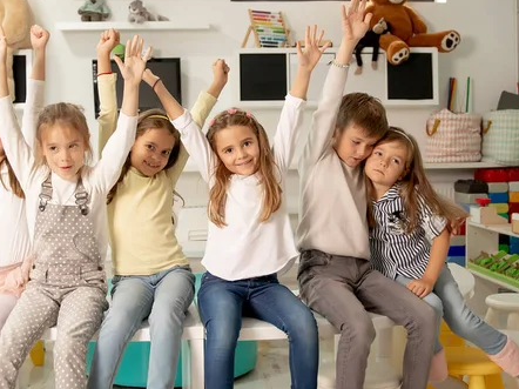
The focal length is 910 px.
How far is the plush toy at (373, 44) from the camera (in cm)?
460.2
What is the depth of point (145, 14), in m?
4.551
